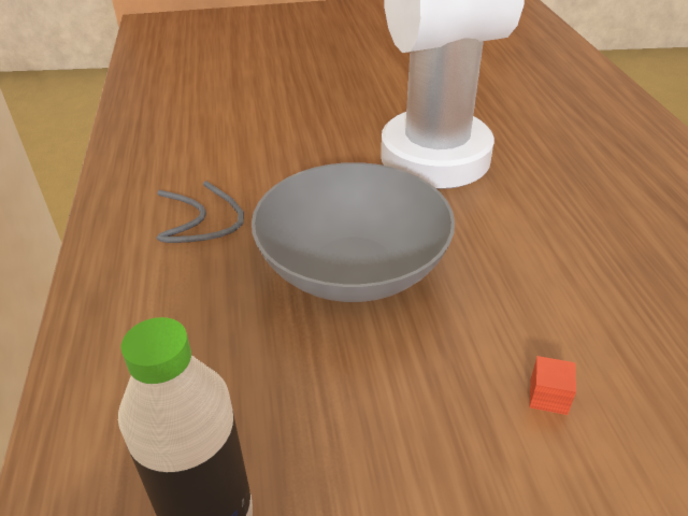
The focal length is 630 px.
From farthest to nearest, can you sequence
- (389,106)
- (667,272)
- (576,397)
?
(389,106), (667,272), (576,397)

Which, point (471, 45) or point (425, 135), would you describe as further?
point (425, 135)

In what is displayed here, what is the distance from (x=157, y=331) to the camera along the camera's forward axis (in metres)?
0.299

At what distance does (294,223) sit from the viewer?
596 millimetres

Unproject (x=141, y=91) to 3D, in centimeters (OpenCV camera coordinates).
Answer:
(-27.2, -22.3, 85.1)

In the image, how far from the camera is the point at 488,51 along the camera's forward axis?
938mm

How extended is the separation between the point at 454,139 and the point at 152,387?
455 millimetres

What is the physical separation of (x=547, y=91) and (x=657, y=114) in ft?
0.448

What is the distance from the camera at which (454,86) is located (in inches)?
24.36

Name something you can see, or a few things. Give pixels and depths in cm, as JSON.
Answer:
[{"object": "cube", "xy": [553, 385], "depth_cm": 44.3}, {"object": "bottle", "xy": [181, 426], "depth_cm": 30.5}, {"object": "bowl", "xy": [353, 230], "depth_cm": 61.1}]

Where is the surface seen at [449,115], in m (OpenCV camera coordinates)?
(0.107, -0.144, 0.639)

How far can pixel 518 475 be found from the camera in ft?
1.379

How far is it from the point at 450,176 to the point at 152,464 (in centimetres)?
44.1

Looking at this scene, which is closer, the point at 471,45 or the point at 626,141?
the point at 471,45

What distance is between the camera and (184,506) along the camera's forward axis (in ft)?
1.116

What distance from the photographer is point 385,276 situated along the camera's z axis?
56.3 cm

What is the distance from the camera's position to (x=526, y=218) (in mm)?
630

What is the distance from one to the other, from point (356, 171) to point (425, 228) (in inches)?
3.54
